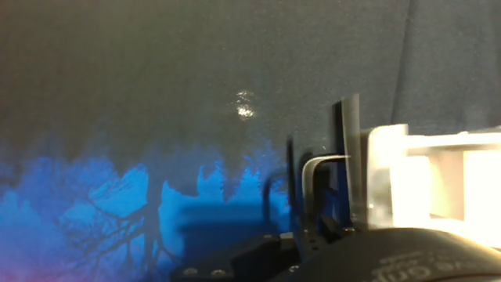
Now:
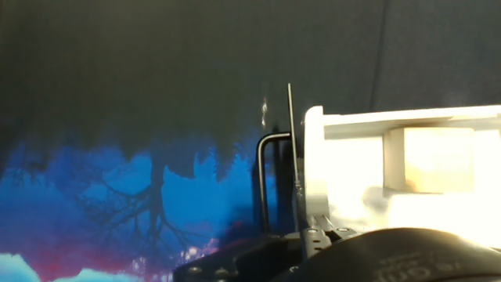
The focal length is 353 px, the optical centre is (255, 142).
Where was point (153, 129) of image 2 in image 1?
[150, 140]
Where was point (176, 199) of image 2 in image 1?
[176, 220]
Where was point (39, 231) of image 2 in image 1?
[10, 260]
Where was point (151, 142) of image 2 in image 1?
[147, 155]
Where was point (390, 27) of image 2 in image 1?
[413, 33]
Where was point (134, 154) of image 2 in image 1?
[127, 169]
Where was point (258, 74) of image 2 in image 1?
[272, 80]
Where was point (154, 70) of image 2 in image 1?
[152, 71]
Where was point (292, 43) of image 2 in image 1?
[309, 46]
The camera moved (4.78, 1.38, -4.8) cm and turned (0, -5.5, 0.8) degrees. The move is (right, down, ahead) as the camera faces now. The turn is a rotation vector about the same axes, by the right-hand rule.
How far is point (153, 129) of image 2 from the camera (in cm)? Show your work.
Match in image 1: (150, 140)
Lens distortion: small
Corrected for the turn = (150, 140) rotated by (0, 5.5, -0.8) degrees = (186, 141)
Parallax in x = 186 − 153 = 33 px
Pixels from centre = 186 − 255 = -69 px
Depth = (focal length × move right − pixels from centre × move ahead) ÷ parallax = (353 × 4.78 − (-69) × (-4.8)) ÷ 33 = (1687.34 − 331.2) ÷ 33 = 1356.14 ÷ 33 = 41.1 cm
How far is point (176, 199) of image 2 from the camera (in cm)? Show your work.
Match in image 1: (176, 220)
Lens distortion: small
Corrected for the turn = (176, 220) rotated by (0, 5.5, -0.8) degrees = (212, 220)
Parallax in x = 212 − 176 = 36 px
Pixels from centre = 212 − 255 = -43 px
Depth = (focal length × move right − pixels from centre × move ahead) ÷ parallax = (353 × 4.78 − (-43) × (-4.8)) ÷ 36 = (1687.34 − 206.4) ÷ 36 = 1480.94 ÷ 36 = 41.1 cm
